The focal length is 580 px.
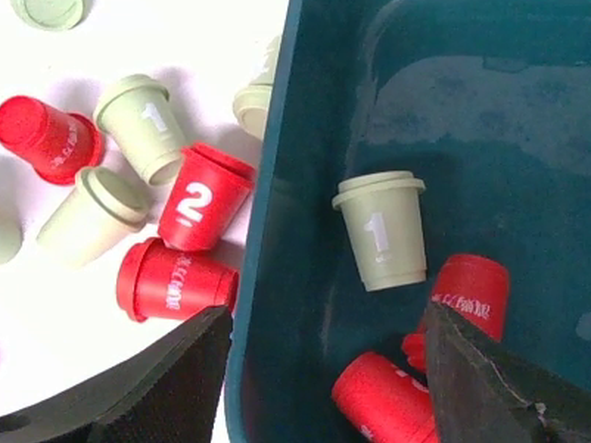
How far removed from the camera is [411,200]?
221 mm

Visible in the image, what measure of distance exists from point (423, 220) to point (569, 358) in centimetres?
7.9

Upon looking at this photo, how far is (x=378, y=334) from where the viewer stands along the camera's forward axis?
234 millimetres

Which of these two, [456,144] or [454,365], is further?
[456,144]

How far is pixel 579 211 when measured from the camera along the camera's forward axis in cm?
22.8

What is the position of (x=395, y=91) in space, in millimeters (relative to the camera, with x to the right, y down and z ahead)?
(45, -58, 261)

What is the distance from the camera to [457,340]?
4.41 inches

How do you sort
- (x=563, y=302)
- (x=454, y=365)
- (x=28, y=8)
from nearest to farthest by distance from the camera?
(x=454, y=365)
(x=563, y=302)
(x=28, y=8)

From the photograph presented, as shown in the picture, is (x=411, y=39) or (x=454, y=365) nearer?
(x=454, y=365)

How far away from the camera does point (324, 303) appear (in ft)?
0.789

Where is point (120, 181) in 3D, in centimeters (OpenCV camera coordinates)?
(-7.8, -1.8, 26.5)

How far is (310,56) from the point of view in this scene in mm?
220

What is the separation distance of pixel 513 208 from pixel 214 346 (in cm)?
15.0

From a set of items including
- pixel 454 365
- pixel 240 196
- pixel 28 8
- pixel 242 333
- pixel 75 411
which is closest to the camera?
pixel 75 411

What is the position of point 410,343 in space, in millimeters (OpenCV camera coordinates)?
(42, 45, 208)

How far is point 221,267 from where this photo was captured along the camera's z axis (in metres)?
0.241

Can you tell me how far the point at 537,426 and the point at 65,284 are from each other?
248 millimetres

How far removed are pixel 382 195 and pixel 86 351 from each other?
15.2cm

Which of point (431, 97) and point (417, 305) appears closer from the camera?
point (417, 305)

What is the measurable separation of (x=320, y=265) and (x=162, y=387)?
0.485 feet

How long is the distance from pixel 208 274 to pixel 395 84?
0.118 meters

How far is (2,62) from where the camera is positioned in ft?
1.060

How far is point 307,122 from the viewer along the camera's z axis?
22.1 centimetres
